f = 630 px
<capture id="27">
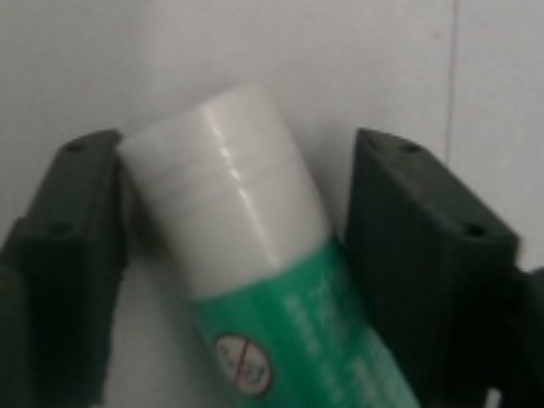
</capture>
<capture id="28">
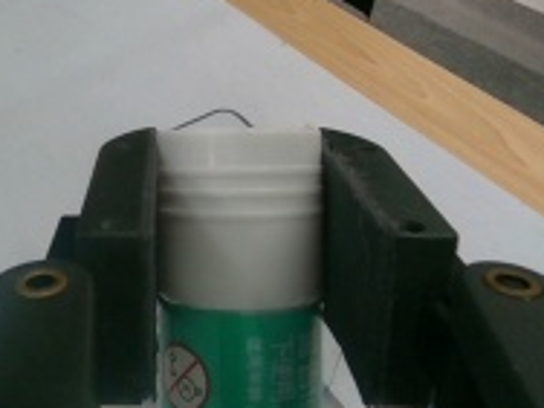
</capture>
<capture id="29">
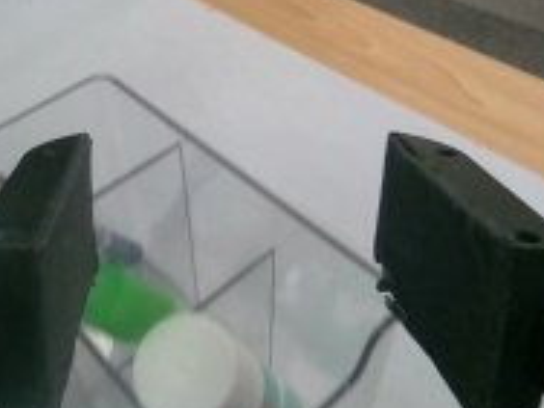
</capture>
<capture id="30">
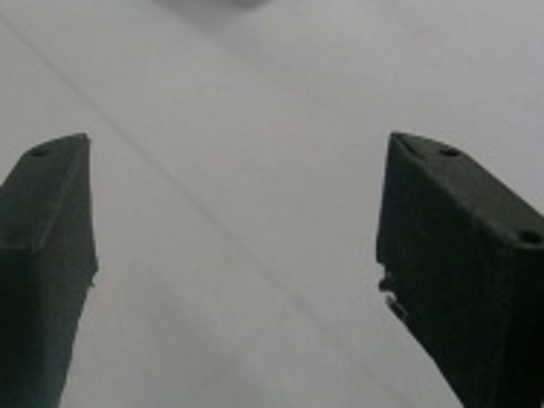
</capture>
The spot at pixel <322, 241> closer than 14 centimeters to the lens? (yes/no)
no
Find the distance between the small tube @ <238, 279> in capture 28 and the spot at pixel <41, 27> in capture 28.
43.5 centimeters
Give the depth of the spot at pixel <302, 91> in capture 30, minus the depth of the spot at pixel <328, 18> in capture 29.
-22.8 centimeters
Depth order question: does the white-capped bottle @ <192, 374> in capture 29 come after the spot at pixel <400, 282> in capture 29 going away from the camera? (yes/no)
yes
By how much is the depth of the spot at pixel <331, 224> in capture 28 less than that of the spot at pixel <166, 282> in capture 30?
9.1 centimeters
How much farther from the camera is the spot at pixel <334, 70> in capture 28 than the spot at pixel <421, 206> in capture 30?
39.2 centimeters
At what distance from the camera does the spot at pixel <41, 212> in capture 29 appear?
7.5 centimeters
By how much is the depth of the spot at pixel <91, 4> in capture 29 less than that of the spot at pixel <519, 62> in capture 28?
119.8 centimeters
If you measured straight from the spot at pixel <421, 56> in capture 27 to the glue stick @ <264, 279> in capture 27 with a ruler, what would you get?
5.4 centimeters
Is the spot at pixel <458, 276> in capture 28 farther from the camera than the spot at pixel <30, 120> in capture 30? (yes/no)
no
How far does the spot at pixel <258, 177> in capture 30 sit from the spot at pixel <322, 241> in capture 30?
2.9 centimeters
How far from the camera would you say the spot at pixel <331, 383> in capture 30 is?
17.1 centimeters
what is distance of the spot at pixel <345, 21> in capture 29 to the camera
44.8 centimeters
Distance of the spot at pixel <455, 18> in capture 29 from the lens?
156.6 centimeters
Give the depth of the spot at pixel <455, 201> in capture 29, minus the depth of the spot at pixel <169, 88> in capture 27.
-2.3 centimeters
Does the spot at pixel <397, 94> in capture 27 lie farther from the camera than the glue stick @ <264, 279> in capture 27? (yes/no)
yes
